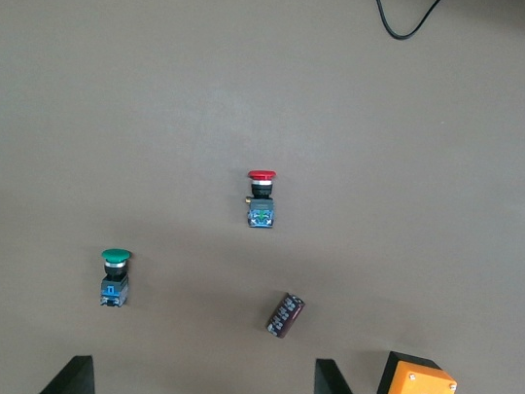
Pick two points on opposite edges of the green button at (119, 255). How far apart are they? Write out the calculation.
True size: about 3.7 cm
Endpoints: (102, 255), (129, 255)
Size in the image = 129 - 102 = 27 px
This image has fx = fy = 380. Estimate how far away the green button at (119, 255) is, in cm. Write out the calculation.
Depth = focal length * true size / size in the image = 380 * 3.7 / 27 = 52.1 cm
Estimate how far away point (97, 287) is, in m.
0.571
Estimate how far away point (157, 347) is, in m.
0.583
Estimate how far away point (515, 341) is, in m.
0.574
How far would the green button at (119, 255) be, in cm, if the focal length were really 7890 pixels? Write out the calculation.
Depth = focal length * true size / size in the image = 7890 * 3.7 / 27 = 1081.2 cm
